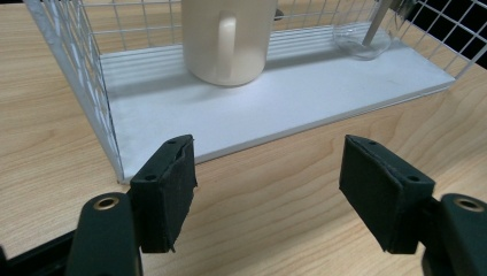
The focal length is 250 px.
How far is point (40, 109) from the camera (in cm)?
21.8
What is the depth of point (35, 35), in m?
0.28
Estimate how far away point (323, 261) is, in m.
0.17
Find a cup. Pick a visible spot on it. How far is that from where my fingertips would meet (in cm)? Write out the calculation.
Where the fingertips would meet: at (264, 154), depth ≈ 11.4 cm
Cup: at (227, 25), depth ≈ 17.0 cm
Forward = object depth - fingertip depth = 17.0 - 11.4 = 5.6 cm
Right of the fingertips ≈ -2.0 cm
Down from the fingertips ≈ -8.4 cm
Total distance = √(forward² + right² + down²) = √(5.6² + (-2.0)² + (-8.4)²) = 10.3 cm
